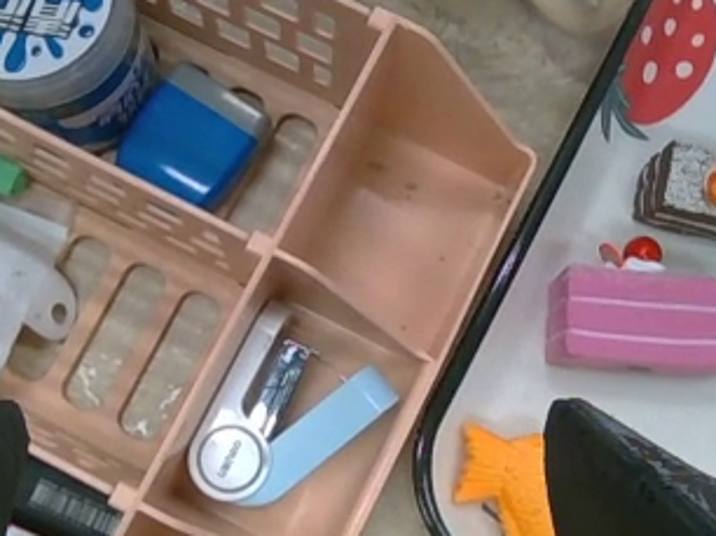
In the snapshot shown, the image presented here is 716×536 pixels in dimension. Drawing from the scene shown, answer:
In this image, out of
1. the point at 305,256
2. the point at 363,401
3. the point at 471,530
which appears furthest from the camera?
the point at 305,256

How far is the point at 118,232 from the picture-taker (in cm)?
34.5

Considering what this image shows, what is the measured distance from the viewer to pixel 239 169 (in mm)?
336

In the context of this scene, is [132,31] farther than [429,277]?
No

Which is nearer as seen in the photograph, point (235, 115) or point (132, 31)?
point (132, 31)

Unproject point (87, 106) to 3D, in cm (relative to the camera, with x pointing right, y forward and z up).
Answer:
(-9.3, 30.8, 5.5)

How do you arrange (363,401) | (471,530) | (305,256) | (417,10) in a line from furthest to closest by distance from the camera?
1. (417,10)
2. (305,256)
3. (471,530)
4. (363,401)

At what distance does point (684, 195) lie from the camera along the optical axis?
12.95 inches

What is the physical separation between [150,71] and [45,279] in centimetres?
8.6

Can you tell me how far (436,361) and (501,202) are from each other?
8.3cm

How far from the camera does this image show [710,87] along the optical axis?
0.38 m

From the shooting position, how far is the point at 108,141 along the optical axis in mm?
338

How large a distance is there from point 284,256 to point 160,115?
0.10m

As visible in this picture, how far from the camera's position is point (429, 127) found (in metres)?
0.34

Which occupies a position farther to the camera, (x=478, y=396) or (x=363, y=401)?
(x=478, y=396)

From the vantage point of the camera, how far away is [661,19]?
37.8 centimetres

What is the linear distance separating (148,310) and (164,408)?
1.49 inches

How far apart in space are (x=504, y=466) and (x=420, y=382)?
0.160 ft

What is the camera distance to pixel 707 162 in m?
0.33

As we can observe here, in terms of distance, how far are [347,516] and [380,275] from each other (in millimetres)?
94

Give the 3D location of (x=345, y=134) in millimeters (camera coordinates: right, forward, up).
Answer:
(-4, 288, 42)

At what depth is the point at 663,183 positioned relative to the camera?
1.095ft

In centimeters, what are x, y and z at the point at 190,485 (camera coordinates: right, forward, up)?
(-5.4, 29.2, -7.0)
